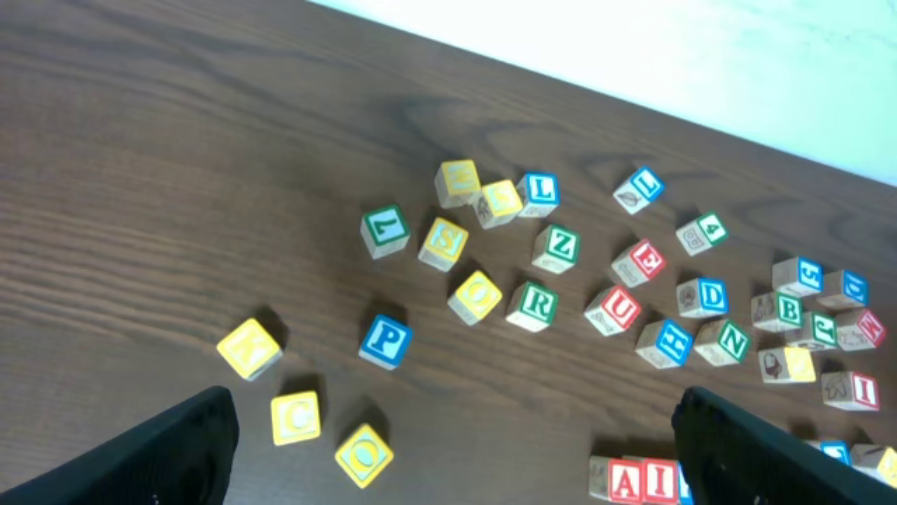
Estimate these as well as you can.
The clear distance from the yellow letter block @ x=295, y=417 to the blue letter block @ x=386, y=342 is 1.6 in.
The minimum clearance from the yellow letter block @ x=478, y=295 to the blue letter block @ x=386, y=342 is 1.7 in.
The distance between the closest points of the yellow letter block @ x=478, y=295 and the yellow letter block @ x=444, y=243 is 0.7 in.
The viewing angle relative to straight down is 24°.
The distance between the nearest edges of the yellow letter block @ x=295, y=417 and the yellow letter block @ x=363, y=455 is 0.6 in.
